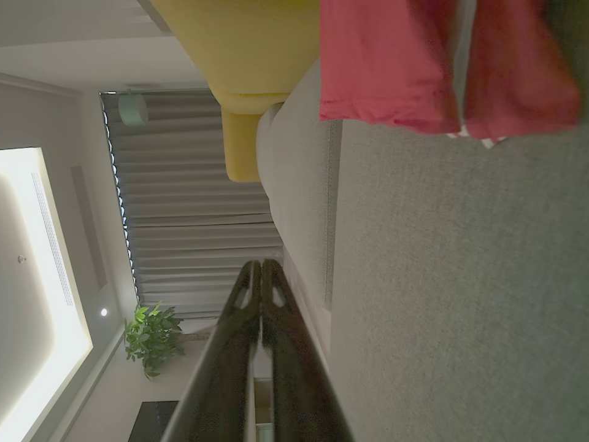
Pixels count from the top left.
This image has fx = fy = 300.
The point at (30, 116) and the point at (191, 267): which one is nearer to the camera?
point at (30, 116)

The point at (583, 306) and the point at (125, 208): which one is nearer to the camera?
point at (583, 306)

The point at (542, 136) and the point at (186, 347): which one is nearer to the camera?
point at (542, 136)

Estimate the real-world distance between the point at (186, 347) and the point at (191, 267). Use m. Leave out the unit.
1.02

Depth reading at the point at (0, 162) (m)? Leave out the unit.
2.04

How much distance lies between the point at (125, 208) and the point at (30, 116), point to point (m)? Leave out the unit.
1.42

